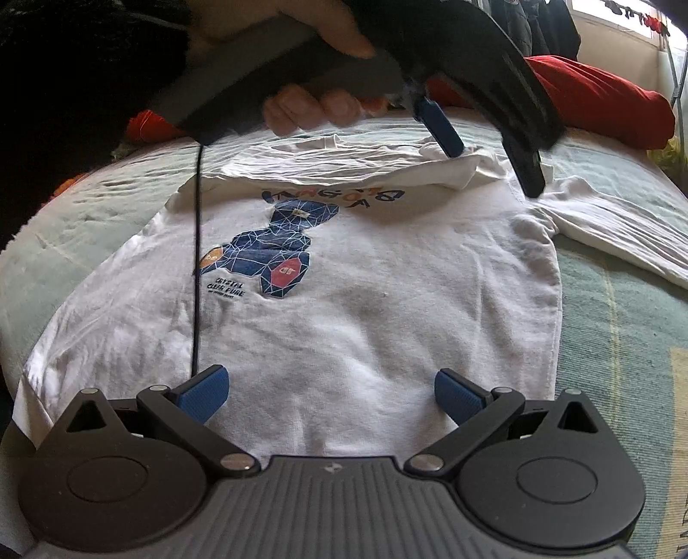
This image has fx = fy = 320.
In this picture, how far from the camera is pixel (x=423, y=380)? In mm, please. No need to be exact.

150 millimetres

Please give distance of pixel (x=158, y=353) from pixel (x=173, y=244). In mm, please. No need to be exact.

146 millimetres

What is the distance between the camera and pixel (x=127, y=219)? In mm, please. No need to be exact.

395 millimetres

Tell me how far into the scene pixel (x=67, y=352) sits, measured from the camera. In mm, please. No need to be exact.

203 millimetres

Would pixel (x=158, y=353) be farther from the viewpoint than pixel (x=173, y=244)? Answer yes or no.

No

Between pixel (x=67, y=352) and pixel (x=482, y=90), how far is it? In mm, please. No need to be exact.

339 millimetres

